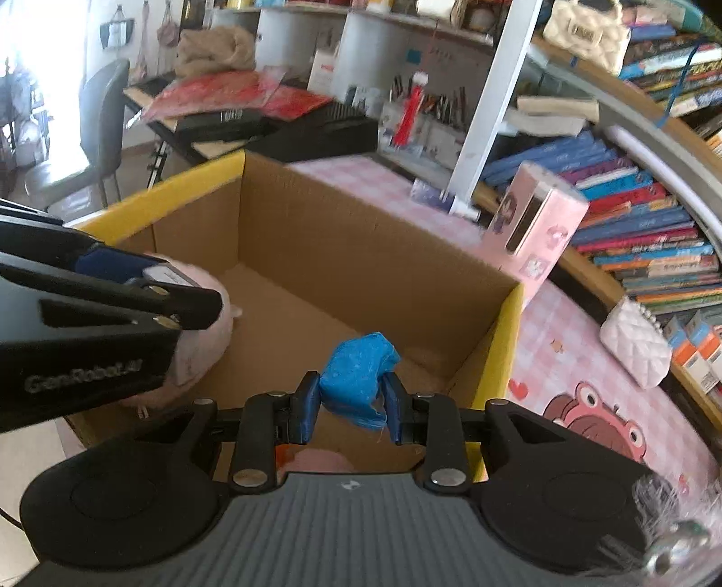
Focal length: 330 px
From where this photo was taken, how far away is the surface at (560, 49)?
Close to 12.3 inches.
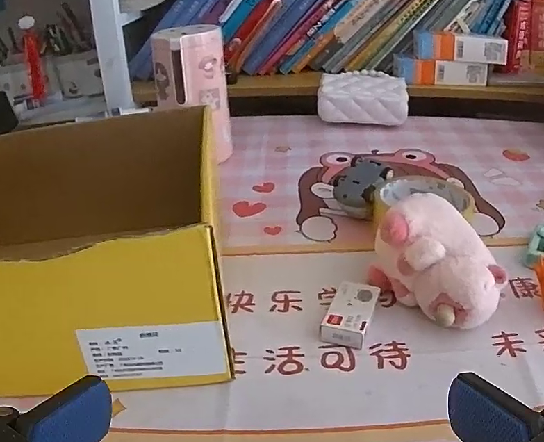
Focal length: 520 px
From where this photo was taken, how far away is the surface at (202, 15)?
Close to 32.0 inches.
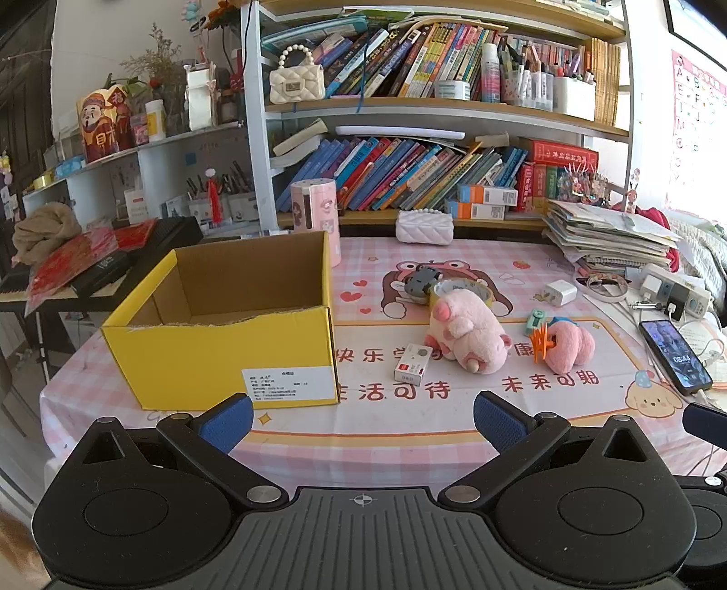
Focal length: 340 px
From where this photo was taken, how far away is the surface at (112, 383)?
Close to 14.6 inches.
